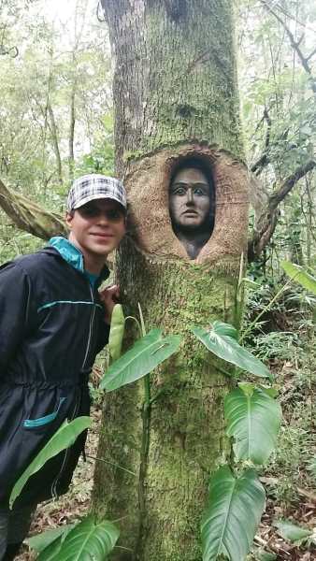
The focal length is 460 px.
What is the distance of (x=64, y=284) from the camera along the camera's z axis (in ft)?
6.27

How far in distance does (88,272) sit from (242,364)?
832 mm

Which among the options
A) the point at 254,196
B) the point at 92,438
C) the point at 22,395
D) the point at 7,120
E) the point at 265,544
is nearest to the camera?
the point at 22,395

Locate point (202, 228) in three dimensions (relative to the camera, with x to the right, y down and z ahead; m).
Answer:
(0.21, -0.24, 2.14)

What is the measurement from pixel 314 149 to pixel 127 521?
4156 mm

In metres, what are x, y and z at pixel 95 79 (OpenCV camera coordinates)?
(-1.52, -4.92, 11.24)

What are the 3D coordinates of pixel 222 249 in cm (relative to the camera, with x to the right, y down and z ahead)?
(29, -14, 208)

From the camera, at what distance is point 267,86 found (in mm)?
4820

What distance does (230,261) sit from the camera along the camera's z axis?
6.89ft

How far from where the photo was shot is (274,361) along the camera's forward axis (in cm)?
511

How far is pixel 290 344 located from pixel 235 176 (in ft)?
8.78

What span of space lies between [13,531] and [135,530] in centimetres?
61

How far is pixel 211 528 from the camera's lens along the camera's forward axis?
1.51 metres

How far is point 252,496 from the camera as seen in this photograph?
159 cm

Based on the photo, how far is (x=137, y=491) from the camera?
1.99 metres

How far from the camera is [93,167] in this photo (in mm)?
5172

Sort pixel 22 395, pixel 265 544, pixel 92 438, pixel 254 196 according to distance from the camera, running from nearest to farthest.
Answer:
1. pixel 22 395
2. pixel 265 544
3. pixel 92 438
4. pixel 254 196

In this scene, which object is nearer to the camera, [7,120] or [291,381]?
[291,381]

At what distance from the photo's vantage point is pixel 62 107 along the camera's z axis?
12.5 metres

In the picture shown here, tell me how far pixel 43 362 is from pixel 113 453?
0.59 m

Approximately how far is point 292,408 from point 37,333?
3018 mm

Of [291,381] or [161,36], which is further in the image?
[291,381]
